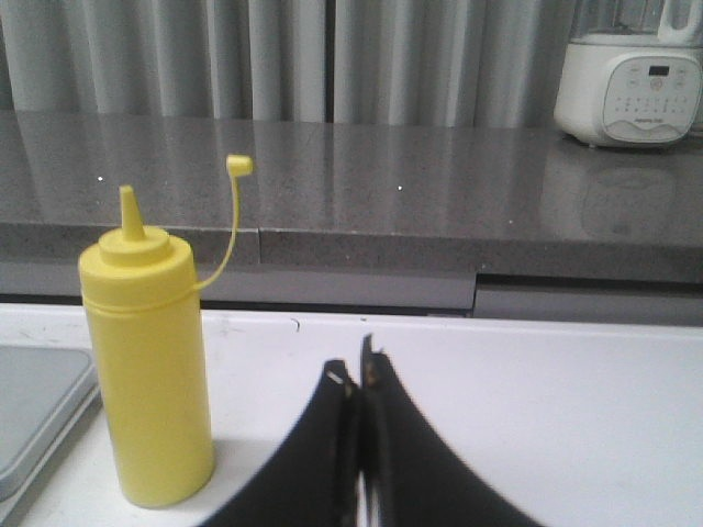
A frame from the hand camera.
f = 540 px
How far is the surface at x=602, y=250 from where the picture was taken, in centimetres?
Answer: It's 53.4 cm away.
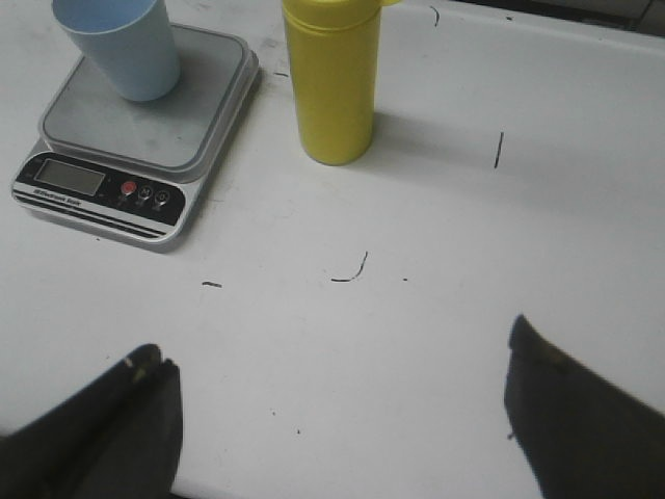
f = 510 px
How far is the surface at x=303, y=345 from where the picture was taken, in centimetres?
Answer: It's 37.0 cm away.
